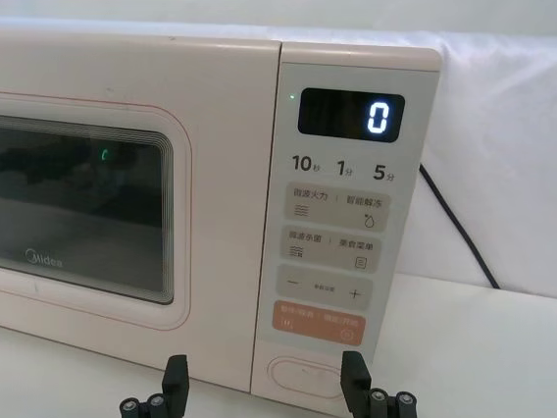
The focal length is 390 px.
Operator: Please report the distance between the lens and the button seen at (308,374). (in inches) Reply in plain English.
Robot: That's 10.5 inches.
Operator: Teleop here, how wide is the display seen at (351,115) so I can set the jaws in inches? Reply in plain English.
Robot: I'd say 0.9 inches.
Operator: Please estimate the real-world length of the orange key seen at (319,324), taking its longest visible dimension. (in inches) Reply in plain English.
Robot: Roughly 2.3 inches at its longest.
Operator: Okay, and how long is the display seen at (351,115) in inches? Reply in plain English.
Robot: 2.1 inches or so.
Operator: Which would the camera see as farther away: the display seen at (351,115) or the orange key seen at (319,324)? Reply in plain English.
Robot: My answer is the orange key.
